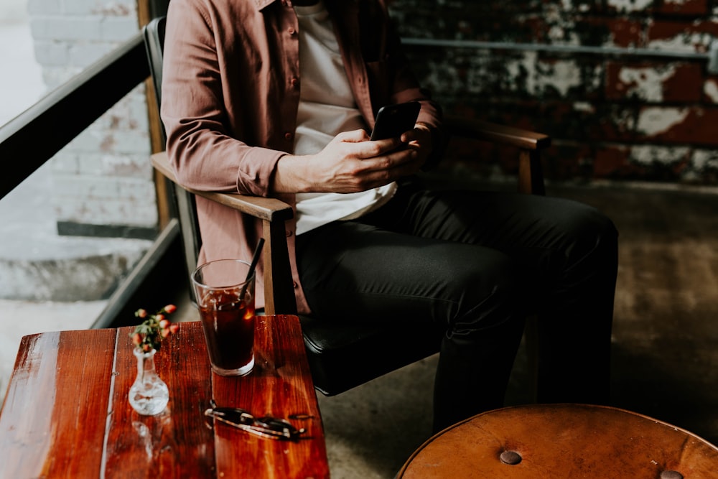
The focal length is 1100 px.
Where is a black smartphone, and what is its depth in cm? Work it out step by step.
Position in the image: (395, 120)
Edges: (370, 138), (421, 105)
Size in pixels = √((421 - 370)² + (138 - 105)²) = 61 px
Physical size ≈ 9.8 cm
Depth = focal length × physical size / size in pixels = 1100 × 9.8 / 61 = 176.7 cm
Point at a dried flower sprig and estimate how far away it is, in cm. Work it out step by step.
Position in the image: (153, 328)
Edges: (135, 346), (176, 307)
Size in pixels = √((176 - 135)² + (346 - 307)²) = 57 px
Physical size ≈ 7.4 cm
Depth = focal length × physical size / size in pixels = 1100 × 7.4 / 57 = 142.8 cm
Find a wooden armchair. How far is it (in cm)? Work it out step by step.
Position in the image: (327, 336)
Edges: (152, 164), (439, 330)
Size in pixels = √((439 - 152)² + (330 - 164)²) = 332 px
Physical size ≈ 54.2 cm
Depth = focal length × physical size / size in pixels = 1100 × 54.2 / 332 = 179.6 cm
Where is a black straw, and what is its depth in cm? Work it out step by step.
Position in the image: (252, 267)
Edges: (240, 300), (263, 238)
Size in pixels = √((263 - 240)² + (300 - 238)²) = 66 px
Physical size ≈ 9.2 cm
Depth = focal length × physical size / size in pixels = 1100 × 9.2 / 66 = 153.3 cm
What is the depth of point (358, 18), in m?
2.098
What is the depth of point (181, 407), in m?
1.424
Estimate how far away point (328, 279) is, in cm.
184.0
